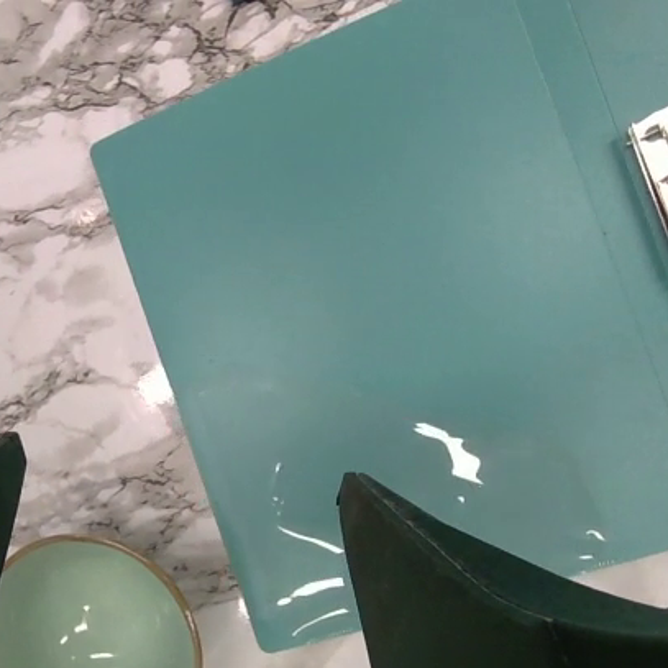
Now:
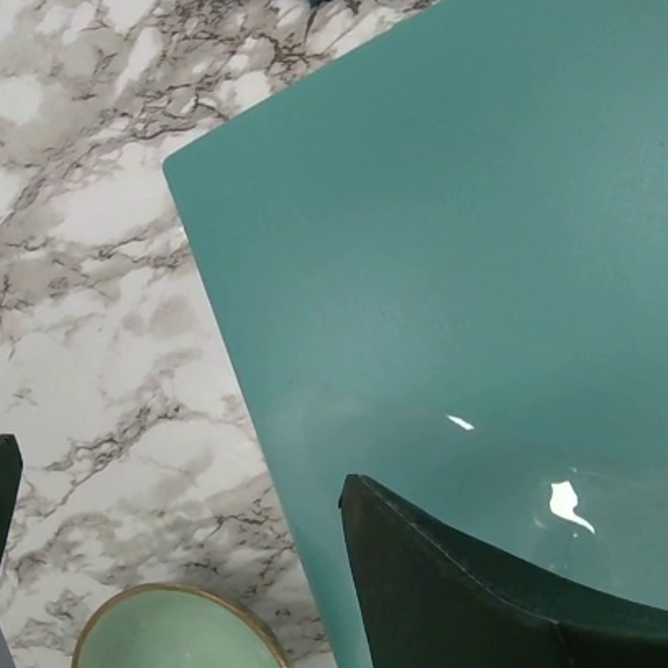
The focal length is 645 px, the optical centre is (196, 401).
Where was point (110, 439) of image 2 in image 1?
[18, 401]
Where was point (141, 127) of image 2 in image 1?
[64, 98]
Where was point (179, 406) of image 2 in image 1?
[89, 371]
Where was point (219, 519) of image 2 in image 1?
[123, 480]
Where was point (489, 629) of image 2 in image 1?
on the gripper
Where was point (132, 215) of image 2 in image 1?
[50, 183]
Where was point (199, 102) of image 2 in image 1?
[122, 81]
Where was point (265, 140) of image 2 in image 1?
[183, 124]
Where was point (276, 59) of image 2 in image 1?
[198, 50]
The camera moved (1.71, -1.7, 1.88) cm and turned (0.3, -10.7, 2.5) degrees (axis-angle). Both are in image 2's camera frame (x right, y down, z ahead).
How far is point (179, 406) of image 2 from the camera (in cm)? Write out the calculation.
In image 1: (89, 371)
Lens distortion: small
Without the rotation = (89, 371) rotated by (-0.3, 10.7, -2.5) degrees = (209, 377)
Disparity in x = 209 - 179 = 30 px
Pixels from centre = 209 - 196 = 13 px
Depth = (focal length * move right - pixels from centre * move ahead) / disparity = (645 * 1.71 - 13 * 1.88) / 30 = (1102.95 - 24.44) / 30 = 1078.51 / 30 = 36.0 cm
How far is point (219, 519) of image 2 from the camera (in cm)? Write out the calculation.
In image 1: (123, 480)
Lens distortion: small
Without the rotation = (123, 480) rotated by (-0.3, 10.7, -2.5) degrees = (247, 484)
Disparity in y = 484 - 519 = -35 px
Pixels from centre = 484 - 401 = 83 px
Depth = (focal length * move down - pixels from centre * move ahead) / disparity = (645 * (-1.7) - 83 * 1.88) / (-35) = (-1096.5 - 156.04) / (-35) = -1252.54 / (-35) = 35.8 cm
